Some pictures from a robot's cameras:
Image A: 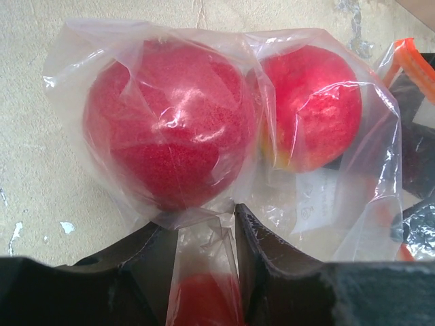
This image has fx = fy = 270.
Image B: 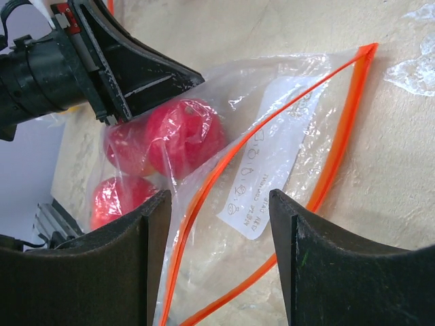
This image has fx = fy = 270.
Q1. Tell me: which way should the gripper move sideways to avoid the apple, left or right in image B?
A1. right

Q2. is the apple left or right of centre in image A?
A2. right

